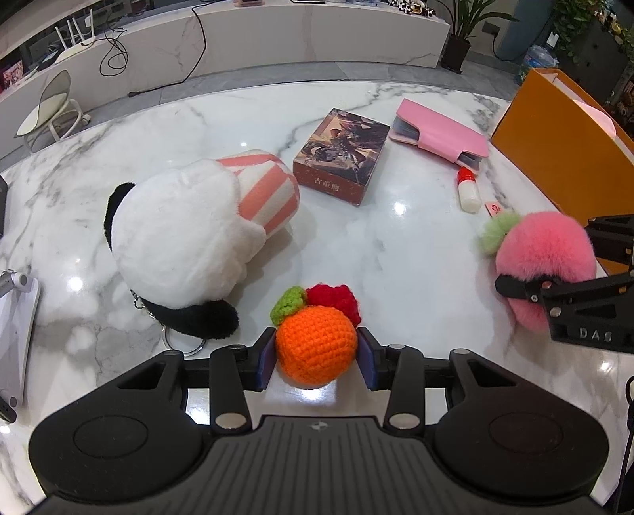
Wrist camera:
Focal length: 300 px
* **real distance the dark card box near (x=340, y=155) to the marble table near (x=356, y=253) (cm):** 7.7
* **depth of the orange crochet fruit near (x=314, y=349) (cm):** 12.4
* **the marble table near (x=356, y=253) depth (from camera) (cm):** 20.4
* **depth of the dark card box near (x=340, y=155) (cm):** 21.5
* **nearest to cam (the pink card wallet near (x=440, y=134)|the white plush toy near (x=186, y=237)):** white plush toy
